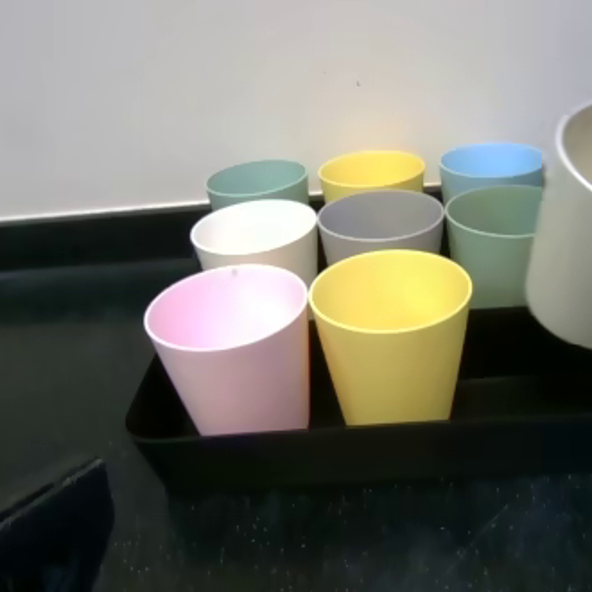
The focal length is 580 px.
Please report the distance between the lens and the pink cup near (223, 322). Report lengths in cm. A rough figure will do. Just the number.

31

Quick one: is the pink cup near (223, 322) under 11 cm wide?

Yes.

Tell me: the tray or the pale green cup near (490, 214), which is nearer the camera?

tray

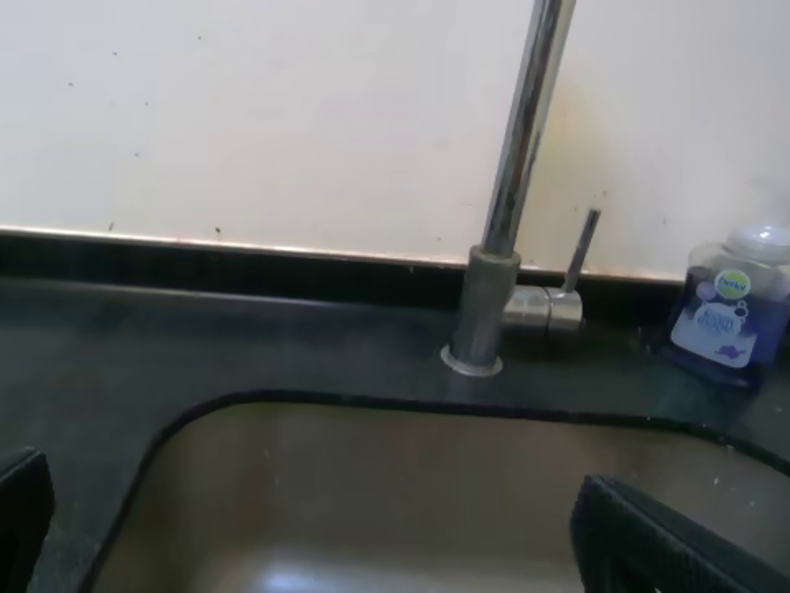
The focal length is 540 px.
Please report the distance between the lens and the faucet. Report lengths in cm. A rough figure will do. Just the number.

41

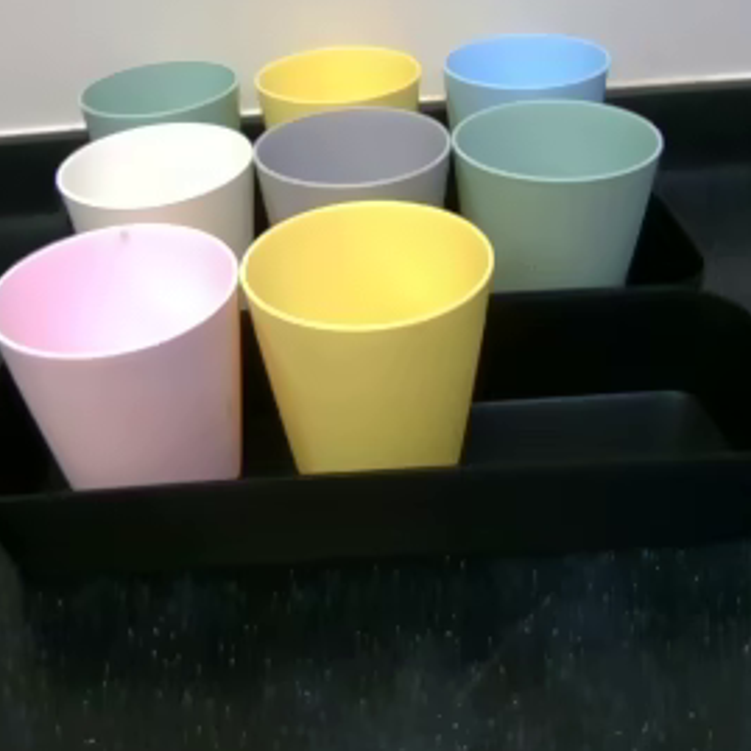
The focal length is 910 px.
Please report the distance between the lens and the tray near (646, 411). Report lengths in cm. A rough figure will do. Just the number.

35

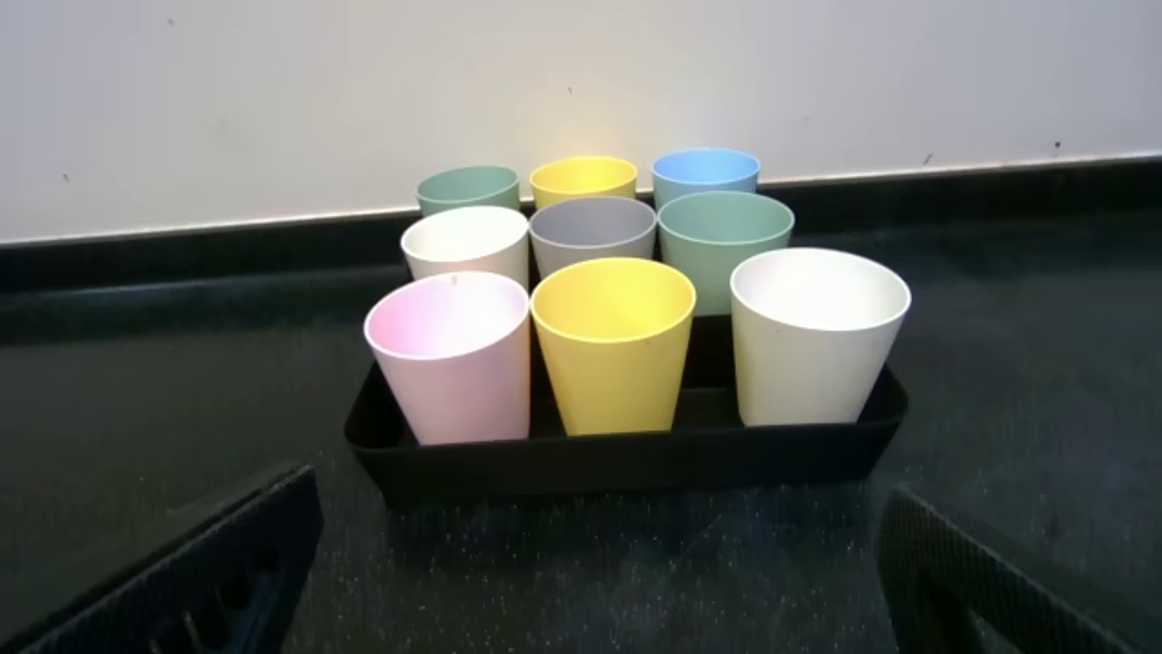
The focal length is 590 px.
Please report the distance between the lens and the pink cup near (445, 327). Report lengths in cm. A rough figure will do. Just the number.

31

